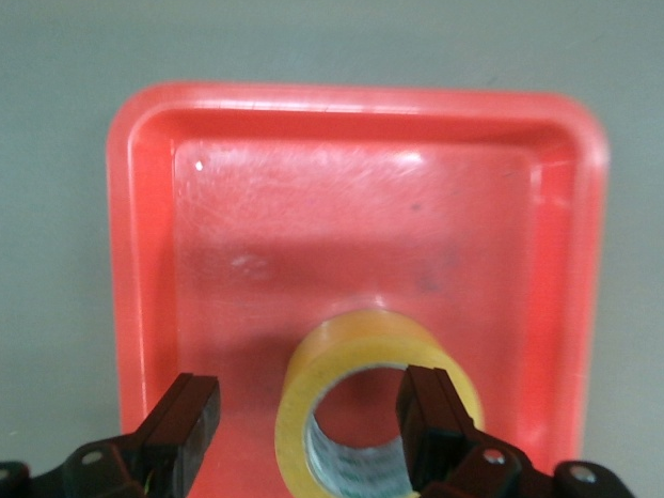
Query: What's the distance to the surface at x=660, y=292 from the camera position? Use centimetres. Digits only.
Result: 25.9
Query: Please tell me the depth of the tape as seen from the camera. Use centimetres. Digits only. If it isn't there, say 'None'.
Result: 18.3
